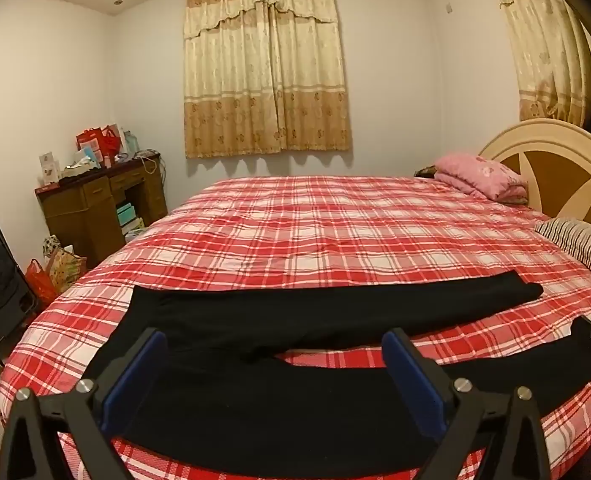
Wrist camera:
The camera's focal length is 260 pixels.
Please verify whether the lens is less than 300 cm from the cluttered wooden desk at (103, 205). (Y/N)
Y.
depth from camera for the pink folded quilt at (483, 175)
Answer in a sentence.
The range from the camera to the pink folded quilt at (483, 175) is 109.0 cm.
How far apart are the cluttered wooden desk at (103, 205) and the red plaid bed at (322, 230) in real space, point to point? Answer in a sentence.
A straight line from the cluttered wooden desk at (103, 205) to the red plaid bed at (322, 230) would be 161.5 cm long.
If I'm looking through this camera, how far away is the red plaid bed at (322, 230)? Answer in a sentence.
Measured from the camera, the red plaid bed at (322, 230) is 71.5 cm away.
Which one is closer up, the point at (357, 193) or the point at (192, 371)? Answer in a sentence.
For the point at (357, 193) versus the point at (192, 371), closer to the camera is the point at (192, 371).
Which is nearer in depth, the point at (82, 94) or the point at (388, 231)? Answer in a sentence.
Measured from the camera, the closer of the point at (82, 94) and the point at (388, 231) is the point at (388, 231).
